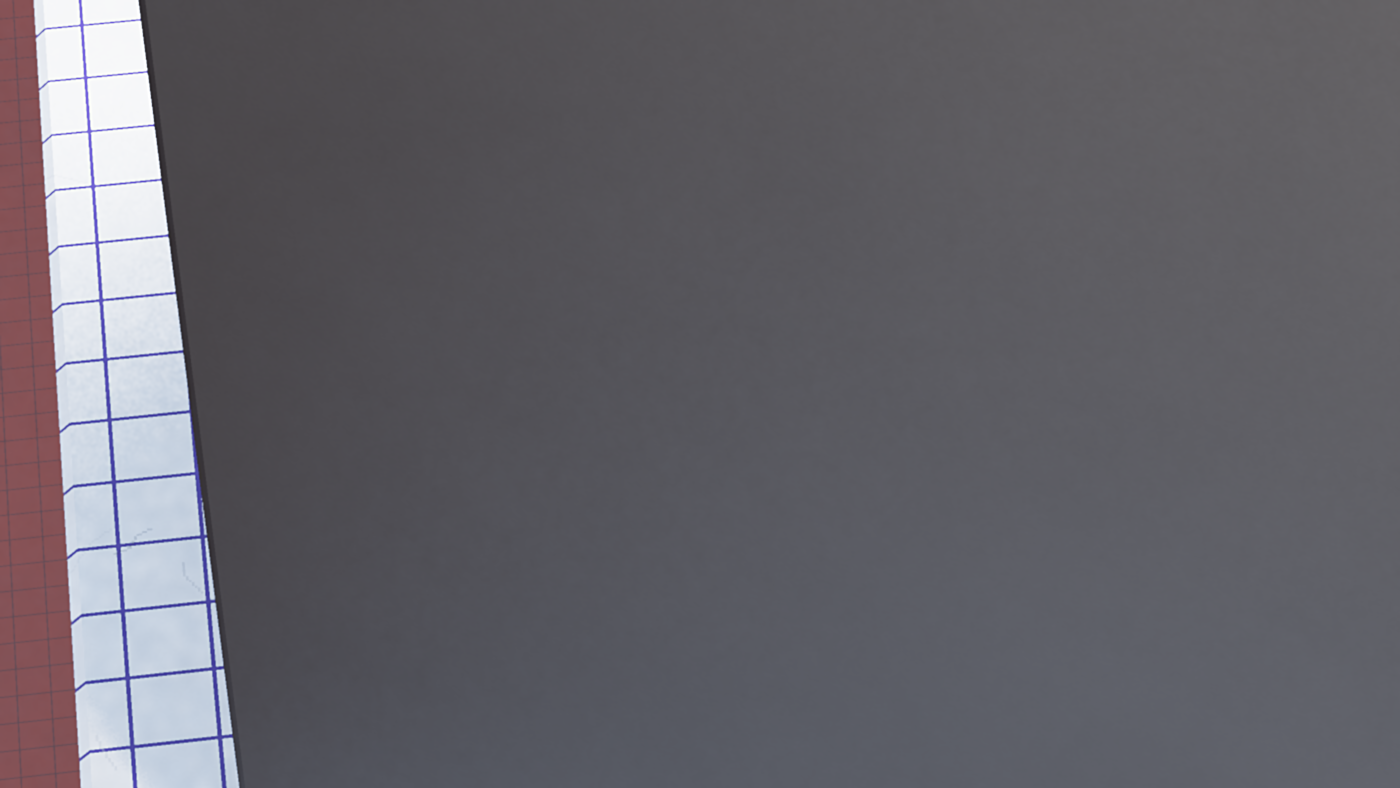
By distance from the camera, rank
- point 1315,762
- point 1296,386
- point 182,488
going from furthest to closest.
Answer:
point 182,488 > point 1315,762 > point 1296,386

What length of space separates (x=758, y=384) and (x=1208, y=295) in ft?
0.227

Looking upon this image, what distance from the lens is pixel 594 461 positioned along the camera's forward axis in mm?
602

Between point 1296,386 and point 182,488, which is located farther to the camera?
point 182,488

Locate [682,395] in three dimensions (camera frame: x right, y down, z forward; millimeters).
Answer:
(-2, 0, 585)

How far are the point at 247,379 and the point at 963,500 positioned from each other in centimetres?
10.6

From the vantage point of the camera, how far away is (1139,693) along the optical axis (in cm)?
60.3

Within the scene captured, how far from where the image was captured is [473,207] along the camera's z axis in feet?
1.869

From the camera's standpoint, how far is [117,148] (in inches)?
33.30

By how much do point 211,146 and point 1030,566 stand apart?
0.126 m

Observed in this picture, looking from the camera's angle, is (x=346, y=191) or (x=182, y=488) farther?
(x=182, y=488)

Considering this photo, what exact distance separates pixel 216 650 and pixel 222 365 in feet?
0.528

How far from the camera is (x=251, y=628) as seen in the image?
2.154ft

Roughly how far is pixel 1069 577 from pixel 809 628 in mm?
44

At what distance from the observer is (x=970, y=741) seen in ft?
2.044

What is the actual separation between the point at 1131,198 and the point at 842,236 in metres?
0.041

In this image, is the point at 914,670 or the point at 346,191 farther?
the point at 914,670

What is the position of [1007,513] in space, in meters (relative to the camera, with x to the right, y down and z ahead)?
(0.042, 0.016, 0.583)

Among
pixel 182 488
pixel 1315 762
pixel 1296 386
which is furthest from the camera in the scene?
pixel 182 488

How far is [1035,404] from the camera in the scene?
0.565 metres

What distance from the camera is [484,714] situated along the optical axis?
2.148 ft

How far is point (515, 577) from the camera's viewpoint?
0.627 meters

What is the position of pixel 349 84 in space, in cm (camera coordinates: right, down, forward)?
(-4.6, -4.0, 55.9)
